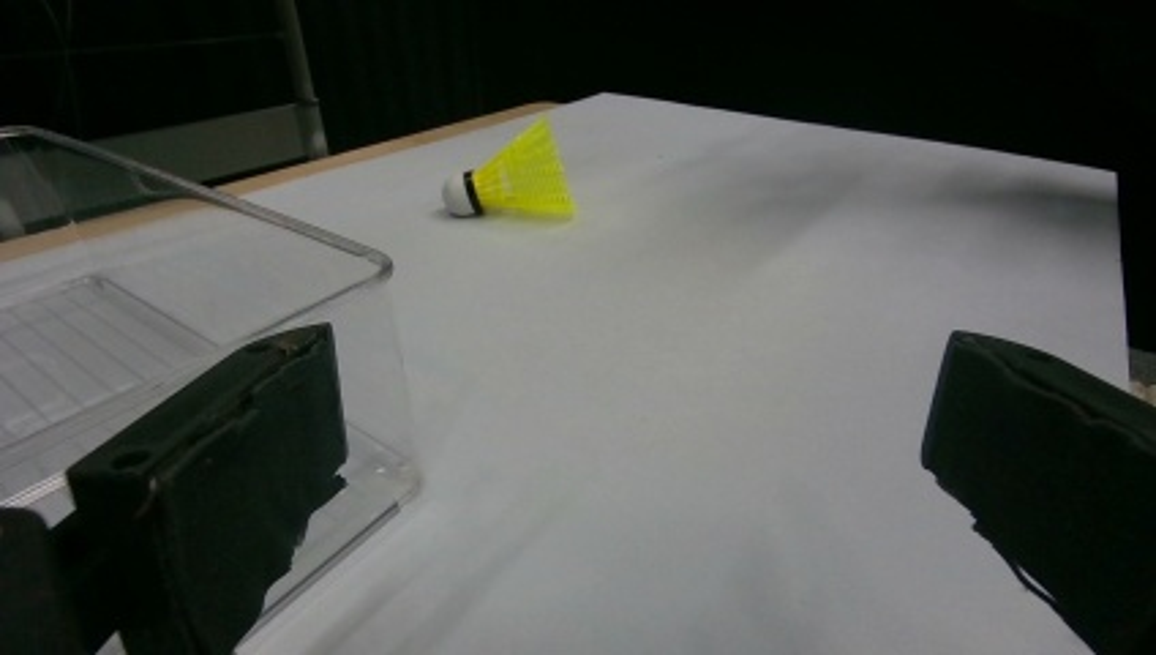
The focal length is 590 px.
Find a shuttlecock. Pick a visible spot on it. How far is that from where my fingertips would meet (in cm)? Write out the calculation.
Where the fingertips would meet: at (628, 367), depth ≈ 11.4 cm
Shuttlecock: at (516, 184), depth ≈ 37.9 cm
Ahead = object depth - fingertip depth = 37.9 - 11.4 = 26.5 cm
Right of the fingertips ≈ -4.9 cm
Down from the fingertips ≈ -10.0 cm
Total distance = √(ahead² + right² + down²) = √(26.5² + (-4.9)² + (-10.0)²) = 28.7 cm
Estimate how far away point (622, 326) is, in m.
0.278
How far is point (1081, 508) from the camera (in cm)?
6.6
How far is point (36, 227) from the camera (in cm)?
28.4
